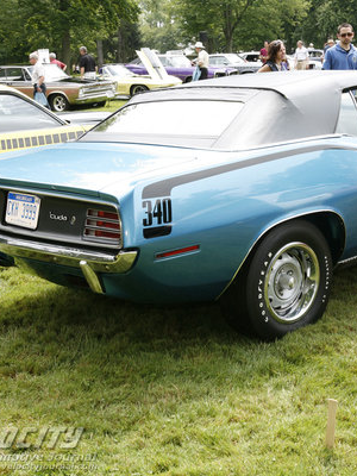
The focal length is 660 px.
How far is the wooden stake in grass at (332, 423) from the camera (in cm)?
254.5
